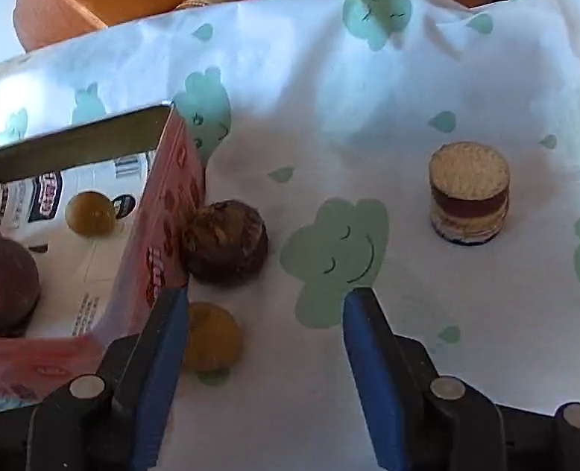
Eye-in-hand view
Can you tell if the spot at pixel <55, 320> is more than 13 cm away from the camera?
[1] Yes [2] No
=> [1] Yes
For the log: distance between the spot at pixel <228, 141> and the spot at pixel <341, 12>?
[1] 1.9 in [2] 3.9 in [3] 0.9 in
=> [2] 3.9 in
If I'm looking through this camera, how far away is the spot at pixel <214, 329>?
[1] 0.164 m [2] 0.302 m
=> [1] 0.164 m
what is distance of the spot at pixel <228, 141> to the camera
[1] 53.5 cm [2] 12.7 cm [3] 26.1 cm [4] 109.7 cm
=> [3] 26.1 cm
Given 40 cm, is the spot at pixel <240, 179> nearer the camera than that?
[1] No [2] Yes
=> [2] Yes
